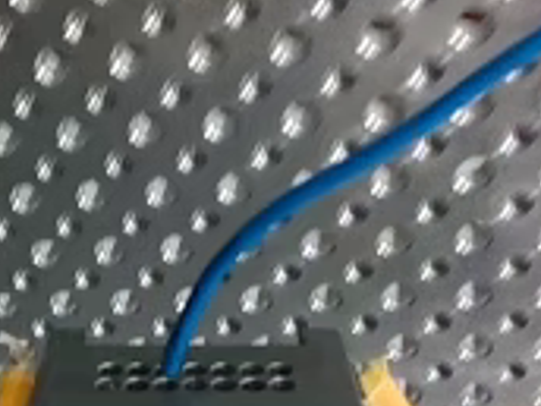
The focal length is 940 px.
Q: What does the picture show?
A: A blue cable runs down to a dark grey block with rows of holes, in front of a bumpy metallic surface.
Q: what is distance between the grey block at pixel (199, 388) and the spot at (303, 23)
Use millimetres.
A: approximately 123mm
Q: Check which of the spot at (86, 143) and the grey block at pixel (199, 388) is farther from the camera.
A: the spot at (86, 143)
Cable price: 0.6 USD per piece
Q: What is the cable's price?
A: The cable costs 0.6 USD per piece.
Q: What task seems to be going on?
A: It looks like a blue cable is being plugged into or pulled out of a grey connector block.
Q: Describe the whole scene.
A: A blue cable curves from the upper right down to a dark grey block with two rows of small holes at the bottom of the view. Behind them is a silvery metallic surface covered in rounded bumps. Bits of yellow-orange material show at the bottom on both sides of the block.
